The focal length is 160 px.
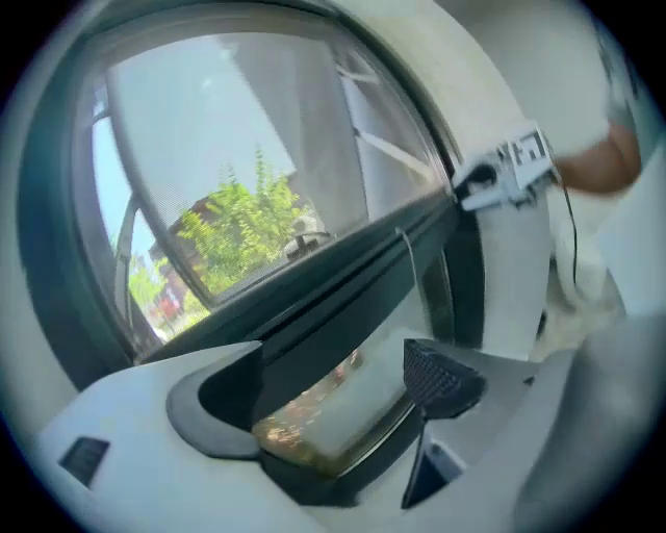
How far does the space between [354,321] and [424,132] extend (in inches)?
19.45

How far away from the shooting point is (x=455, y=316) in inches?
22.19

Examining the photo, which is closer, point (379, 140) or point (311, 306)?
point (311, 306)

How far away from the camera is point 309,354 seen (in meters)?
0.15

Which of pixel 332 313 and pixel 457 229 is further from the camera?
pixel 457 229

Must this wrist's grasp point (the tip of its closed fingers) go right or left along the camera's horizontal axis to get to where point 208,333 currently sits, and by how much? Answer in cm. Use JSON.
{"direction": "left", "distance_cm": 11.2}

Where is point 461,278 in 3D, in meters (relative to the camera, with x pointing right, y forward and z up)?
(0.469, 0.487, -0.046)

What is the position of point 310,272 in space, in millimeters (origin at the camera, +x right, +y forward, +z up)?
(-23, 152, -6)

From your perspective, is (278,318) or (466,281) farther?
(466,281)

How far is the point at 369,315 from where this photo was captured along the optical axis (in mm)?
197

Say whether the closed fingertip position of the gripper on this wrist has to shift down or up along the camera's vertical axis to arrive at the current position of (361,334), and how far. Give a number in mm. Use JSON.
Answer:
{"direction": "down", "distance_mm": 35}

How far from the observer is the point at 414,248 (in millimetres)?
246

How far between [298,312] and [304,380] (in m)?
0.08

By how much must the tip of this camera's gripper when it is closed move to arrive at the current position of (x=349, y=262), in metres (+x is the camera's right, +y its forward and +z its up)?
(0.009, 0.065, 0.057)

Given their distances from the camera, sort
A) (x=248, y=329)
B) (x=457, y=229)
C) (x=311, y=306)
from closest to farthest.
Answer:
(x=248, y=329) → (x=311, y=306) → (x=457, y=229)

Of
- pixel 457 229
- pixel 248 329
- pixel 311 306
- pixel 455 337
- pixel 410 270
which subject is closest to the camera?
pixel 248 329

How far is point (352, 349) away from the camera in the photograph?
18.5cm

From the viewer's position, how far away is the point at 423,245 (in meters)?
0.26

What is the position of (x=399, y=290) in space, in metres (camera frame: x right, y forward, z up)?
(0.099, 0.229, -0.038)

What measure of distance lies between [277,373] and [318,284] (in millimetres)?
99

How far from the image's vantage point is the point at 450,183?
346 millimetres

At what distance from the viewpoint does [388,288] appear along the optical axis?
0.21 m

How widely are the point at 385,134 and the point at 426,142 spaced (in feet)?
0.49

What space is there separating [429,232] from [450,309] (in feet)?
1.58

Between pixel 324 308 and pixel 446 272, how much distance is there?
563 millimetres

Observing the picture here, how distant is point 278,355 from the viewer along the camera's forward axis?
134mm

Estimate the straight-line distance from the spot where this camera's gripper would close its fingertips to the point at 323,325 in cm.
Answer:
5.3
